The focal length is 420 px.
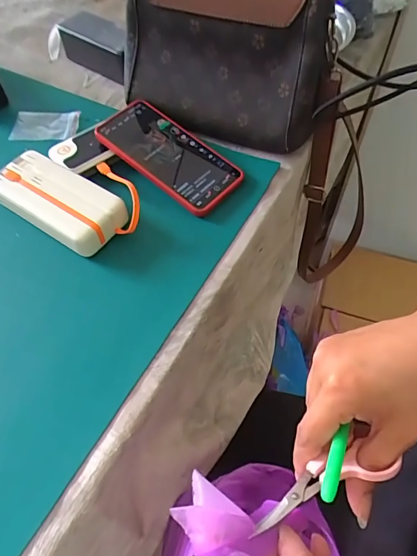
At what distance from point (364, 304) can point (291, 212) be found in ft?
1.518

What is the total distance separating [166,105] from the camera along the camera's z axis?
487mm

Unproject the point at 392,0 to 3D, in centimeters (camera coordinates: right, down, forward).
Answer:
(27.9, -41.9, 63.3)

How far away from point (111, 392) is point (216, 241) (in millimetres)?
190

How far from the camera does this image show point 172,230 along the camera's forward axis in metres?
0.432

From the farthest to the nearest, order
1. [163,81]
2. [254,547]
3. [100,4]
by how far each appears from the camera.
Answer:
[100,4] → [163,81] → [254,547]

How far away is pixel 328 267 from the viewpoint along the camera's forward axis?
783 mm

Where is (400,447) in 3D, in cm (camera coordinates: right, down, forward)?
(11.5, 10.2, 25.0)

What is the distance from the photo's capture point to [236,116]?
0.465 metres

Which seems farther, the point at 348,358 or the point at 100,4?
the point at 100,4

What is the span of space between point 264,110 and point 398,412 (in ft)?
1.102

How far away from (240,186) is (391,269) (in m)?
0.601

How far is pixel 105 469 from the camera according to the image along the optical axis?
0.311 m

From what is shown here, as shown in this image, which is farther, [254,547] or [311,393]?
[311,393]

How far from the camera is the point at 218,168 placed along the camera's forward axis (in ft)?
1.505

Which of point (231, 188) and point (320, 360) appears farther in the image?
point (231, 188)

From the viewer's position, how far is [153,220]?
43.8 centimetres

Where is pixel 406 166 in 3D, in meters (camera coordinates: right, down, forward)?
(0.297, -0.168, 0.629)

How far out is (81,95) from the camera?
0.555m

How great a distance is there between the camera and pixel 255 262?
48.6cm

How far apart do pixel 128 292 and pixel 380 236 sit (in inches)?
30.22

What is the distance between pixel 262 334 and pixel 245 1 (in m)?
0.431

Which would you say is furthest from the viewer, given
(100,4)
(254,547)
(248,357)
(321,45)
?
(100,4)
